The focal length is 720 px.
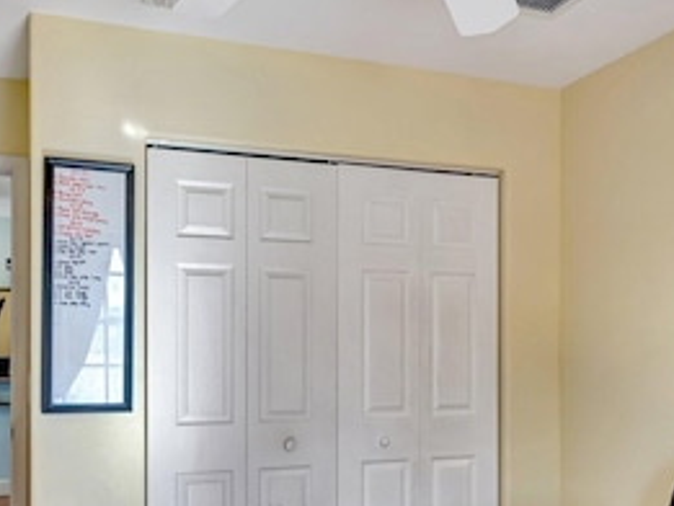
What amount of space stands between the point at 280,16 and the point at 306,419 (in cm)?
151

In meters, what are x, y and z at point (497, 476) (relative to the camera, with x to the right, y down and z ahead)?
(0.72, 1.01, 3.13)

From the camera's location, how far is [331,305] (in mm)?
2960

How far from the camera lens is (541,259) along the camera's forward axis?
10.9 feet

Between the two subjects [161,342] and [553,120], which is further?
[553,120]

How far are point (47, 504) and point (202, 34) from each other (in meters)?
1.82

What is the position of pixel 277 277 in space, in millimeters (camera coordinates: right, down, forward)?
(-238, 113, 2895)

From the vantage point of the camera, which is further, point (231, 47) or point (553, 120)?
point (553, 120)

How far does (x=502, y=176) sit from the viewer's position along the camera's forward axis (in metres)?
3.32

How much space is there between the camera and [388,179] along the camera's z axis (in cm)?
313

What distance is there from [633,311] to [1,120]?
271cm

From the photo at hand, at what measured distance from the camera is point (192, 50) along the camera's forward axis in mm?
2858

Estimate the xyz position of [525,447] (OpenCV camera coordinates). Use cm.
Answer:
(85, 89, 317)

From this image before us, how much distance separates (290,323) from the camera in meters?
2.89

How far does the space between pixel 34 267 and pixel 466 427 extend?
1869mm

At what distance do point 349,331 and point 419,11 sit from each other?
1218 mm

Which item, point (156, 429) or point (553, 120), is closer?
point (156, 429)

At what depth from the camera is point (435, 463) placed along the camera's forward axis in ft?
9.95

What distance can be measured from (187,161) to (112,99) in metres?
0.34

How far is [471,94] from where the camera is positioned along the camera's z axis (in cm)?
329

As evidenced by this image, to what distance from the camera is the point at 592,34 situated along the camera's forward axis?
9.42ft
